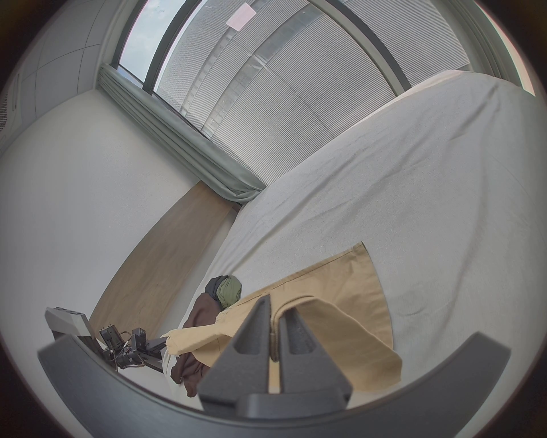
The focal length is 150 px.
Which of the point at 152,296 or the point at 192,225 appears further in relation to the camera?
the point at 192,225

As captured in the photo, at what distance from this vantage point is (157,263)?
2.552ft

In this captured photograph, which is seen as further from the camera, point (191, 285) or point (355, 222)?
point (191, 285)

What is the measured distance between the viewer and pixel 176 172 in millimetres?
1159

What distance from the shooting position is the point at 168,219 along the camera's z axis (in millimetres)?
941

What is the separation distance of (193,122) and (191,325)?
1.475 m

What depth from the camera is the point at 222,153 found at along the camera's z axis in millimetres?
1135

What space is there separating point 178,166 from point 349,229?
4.830ft

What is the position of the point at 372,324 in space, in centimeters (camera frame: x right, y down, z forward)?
(14.1, 14.8, 15.7)

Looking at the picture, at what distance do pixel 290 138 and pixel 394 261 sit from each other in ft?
3.570

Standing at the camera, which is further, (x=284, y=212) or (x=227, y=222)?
(x=227, y=222)

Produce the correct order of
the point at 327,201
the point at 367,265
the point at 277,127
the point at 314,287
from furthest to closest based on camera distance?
the point at 277,127 → the point at 327,201 → the point at 314,287 → the point at 367,265

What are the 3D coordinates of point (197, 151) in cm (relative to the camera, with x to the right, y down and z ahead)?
(-62.5, -56.3, 108.4)

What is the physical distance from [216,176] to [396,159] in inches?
48.02

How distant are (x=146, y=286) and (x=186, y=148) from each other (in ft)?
3.502

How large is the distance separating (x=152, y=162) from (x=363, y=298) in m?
1.598

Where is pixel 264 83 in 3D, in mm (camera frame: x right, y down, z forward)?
(-61, -948, 803)

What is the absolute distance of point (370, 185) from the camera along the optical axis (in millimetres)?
345

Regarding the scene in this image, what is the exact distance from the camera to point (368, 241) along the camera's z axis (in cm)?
25.8

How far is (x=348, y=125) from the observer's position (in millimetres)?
868

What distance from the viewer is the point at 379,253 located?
0.740 ft

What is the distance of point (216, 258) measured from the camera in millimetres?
926

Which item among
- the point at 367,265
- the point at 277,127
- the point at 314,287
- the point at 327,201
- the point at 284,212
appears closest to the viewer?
the point at 367,265
